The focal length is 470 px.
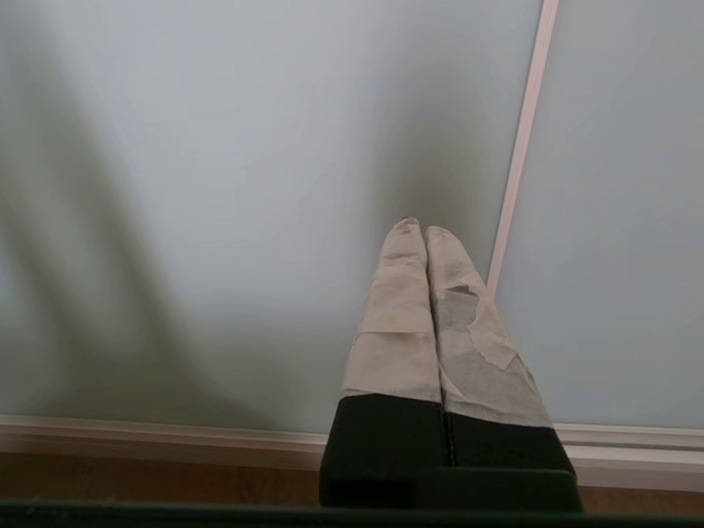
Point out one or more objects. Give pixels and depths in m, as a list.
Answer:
- bottom rail (126, 432): 0.816 m

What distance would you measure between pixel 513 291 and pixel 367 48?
342 millimetres

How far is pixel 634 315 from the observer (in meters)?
0.601

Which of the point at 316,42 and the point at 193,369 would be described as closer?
the point at 316,42

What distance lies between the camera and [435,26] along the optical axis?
404 mm

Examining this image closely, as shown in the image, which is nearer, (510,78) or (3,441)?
(510,78)

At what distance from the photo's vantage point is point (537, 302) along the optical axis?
597mm

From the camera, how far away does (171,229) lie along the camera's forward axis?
0.564m

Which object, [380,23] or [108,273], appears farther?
[108,273]

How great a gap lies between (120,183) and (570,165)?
0.483 metres

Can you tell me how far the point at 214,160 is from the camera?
1.655 ft

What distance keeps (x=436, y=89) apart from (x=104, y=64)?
1.021 feet

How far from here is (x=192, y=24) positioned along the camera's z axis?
42.1 centimetres

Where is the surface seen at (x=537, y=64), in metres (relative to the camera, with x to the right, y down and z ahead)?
(0.168, -0.181, 0.415)

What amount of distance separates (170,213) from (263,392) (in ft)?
1.106

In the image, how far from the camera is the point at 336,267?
0.580 meters

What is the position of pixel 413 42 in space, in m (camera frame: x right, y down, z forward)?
(0.055, -0.196, 0.414)

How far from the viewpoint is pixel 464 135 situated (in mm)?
464
